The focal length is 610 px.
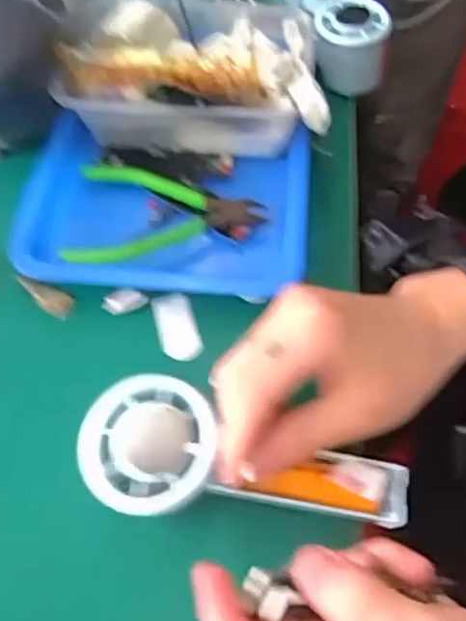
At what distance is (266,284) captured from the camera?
1.228 feet

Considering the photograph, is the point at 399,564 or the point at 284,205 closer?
the point at 399,564

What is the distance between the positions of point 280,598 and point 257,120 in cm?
25.9

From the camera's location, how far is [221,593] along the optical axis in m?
0.269

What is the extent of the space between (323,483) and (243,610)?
0.253 feet

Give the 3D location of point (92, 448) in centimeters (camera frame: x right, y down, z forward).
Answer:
(-6.0, 5.6, 30.6)

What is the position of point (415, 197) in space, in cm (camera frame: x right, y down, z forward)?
(29.4, -18.3, 94.3)

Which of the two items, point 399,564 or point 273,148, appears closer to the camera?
point 399,564

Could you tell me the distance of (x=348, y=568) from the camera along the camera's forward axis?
257 millimetres

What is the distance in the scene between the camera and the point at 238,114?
14.90 inches

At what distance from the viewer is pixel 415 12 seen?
557mm

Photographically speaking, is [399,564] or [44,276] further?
[44,276]

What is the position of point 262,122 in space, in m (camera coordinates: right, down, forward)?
(0.020, -0.125, 0.389)

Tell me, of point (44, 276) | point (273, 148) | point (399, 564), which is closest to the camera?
point (399, 564)

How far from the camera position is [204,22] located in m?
0.425

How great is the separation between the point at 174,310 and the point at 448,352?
0.164 meters

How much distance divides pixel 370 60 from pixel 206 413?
0.279 m

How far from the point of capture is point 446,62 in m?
0.664

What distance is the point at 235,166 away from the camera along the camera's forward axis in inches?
16.81

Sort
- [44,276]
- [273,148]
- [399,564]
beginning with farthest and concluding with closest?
[273,148]
[44,276]
[399,564]

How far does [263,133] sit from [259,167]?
0.106 ft

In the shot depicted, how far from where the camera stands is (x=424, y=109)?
2.370ft

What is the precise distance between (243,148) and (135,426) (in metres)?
0.206
